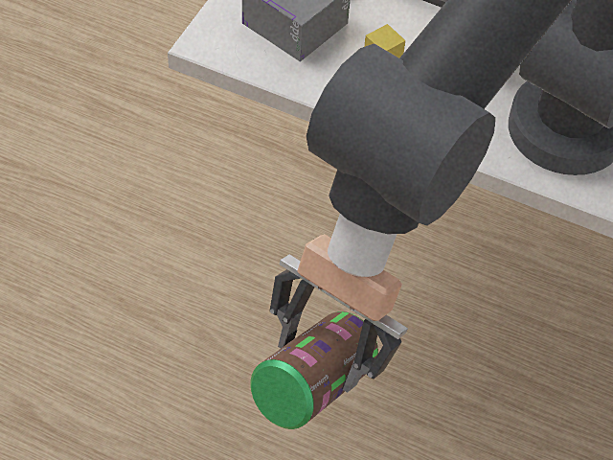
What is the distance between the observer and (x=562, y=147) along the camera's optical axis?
1.276 metres

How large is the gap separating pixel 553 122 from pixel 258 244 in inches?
35.65

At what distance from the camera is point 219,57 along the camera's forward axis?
1.382 meters

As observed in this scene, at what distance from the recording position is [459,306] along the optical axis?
2.037m

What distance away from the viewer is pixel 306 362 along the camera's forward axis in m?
0.991

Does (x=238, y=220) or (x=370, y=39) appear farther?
(x=238, y=220)

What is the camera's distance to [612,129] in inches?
50.94

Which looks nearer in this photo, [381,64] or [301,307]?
[381,64]

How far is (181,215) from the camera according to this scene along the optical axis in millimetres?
2128

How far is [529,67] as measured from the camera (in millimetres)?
1231

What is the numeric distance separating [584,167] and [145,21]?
1.361 m

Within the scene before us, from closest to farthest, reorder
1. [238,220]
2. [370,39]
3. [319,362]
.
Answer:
[319,362] < [370,39] < [238,220]

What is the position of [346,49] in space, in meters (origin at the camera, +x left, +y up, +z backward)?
(-0.049, 0.221, -1.399)

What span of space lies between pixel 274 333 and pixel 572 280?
0.554m

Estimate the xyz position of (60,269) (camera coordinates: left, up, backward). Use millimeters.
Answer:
(440, -71, -2047)

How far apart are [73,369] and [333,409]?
44.5 cm

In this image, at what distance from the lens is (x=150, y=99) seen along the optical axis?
7.518ft

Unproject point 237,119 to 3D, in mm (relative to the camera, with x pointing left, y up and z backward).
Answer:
(138, 220, -2270)

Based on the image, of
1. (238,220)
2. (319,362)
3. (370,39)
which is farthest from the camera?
(238,220)

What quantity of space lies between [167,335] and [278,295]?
0.983 metres

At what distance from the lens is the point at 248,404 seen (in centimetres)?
190.7

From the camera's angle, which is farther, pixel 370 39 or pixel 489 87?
pixel 370 39

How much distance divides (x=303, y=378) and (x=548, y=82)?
0.462 meters
